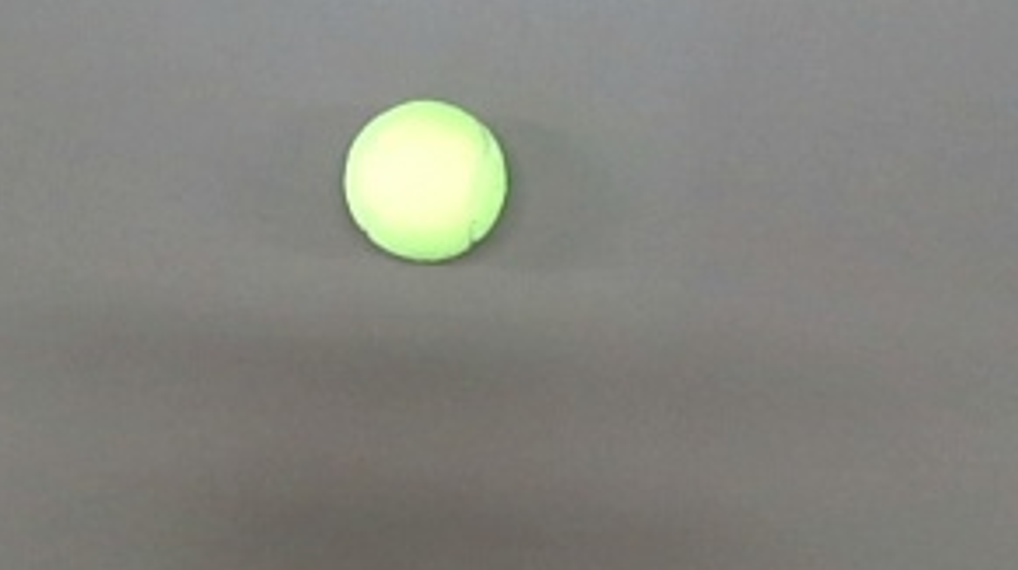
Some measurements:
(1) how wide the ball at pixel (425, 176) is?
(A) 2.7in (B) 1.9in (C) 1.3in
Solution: A
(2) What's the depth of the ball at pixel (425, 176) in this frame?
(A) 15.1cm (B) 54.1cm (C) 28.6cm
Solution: B
